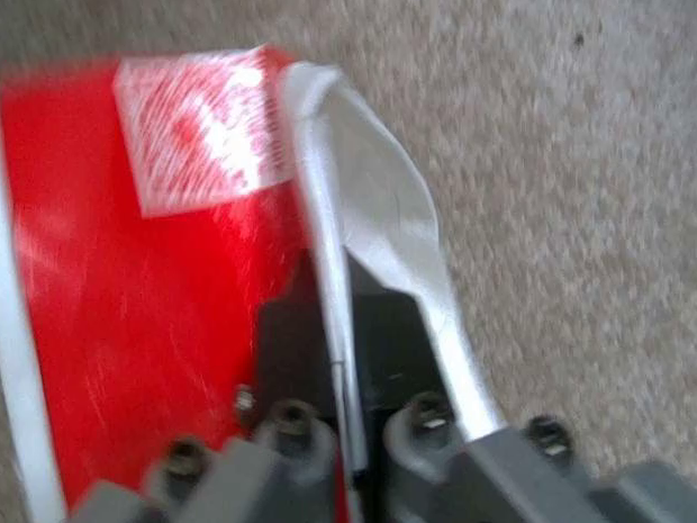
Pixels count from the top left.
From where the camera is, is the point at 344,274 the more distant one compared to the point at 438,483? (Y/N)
Y
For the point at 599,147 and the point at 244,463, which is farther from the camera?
the point at 599,147
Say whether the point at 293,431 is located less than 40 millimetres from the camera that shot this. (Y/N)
N
